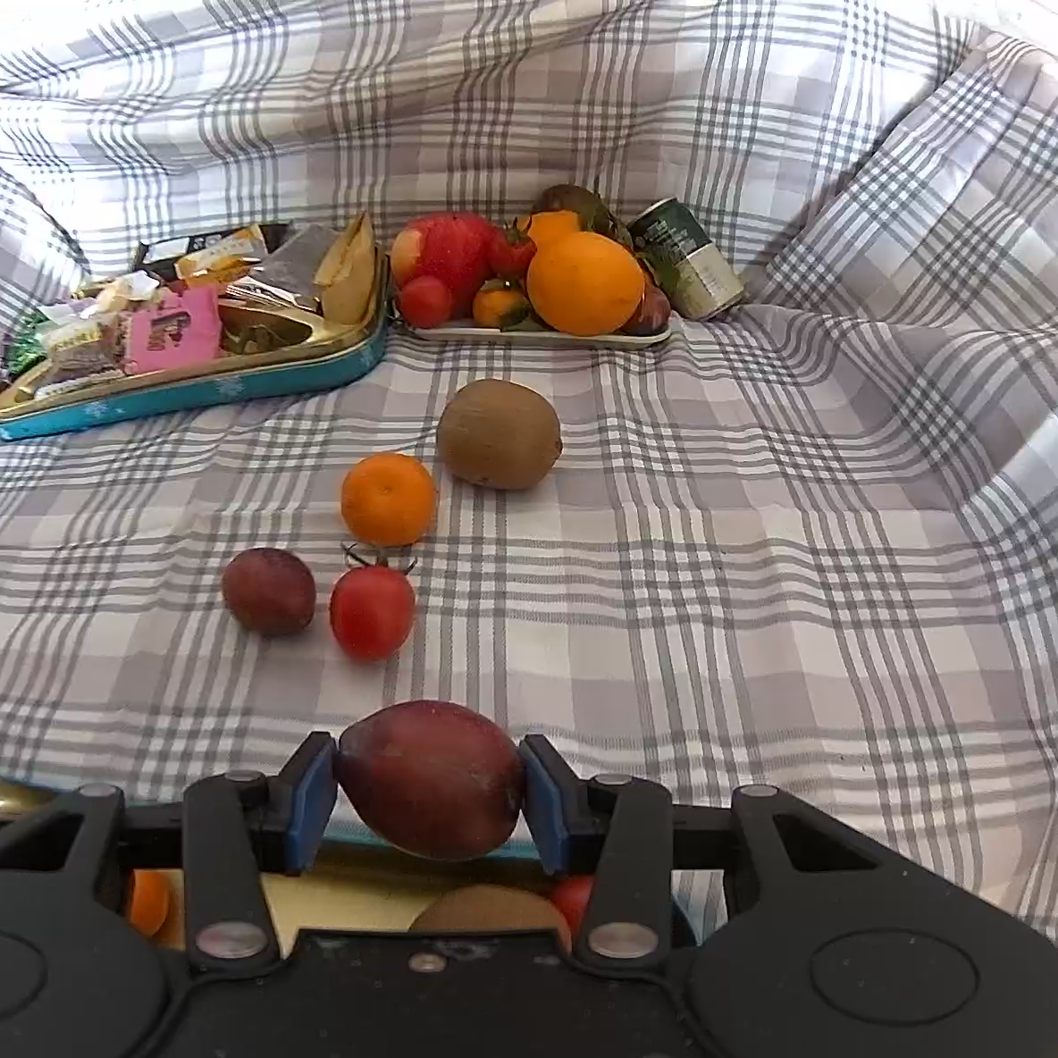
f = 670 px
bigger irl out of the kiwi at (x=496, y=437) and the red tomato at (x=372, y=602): the kiwi
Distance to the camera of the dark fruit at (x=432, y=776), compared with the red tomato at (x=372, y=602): closer.
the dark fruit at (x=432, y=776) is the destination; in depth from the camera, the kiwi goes closer
